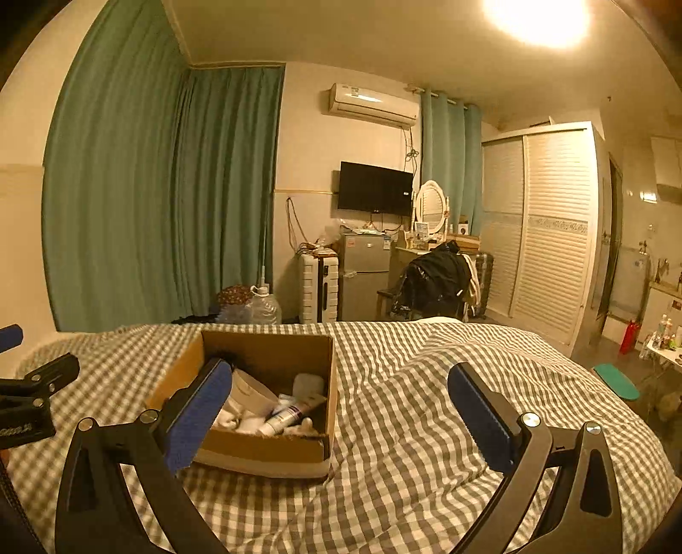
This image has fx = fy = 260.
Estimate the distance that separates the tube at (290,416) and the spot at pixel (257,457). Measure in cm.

approximately 10 centimetres

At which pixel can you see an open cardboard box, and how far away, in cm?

(264,448), 22 centimetres

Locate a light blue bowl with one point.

I'd need a view that shows the light blue bowl, and this one doesn't.

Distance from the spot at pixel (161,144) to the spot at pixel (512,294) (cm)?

approximately 339 centimetres

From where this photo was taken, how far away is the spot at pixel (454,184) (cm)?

approximately 245 centimetres

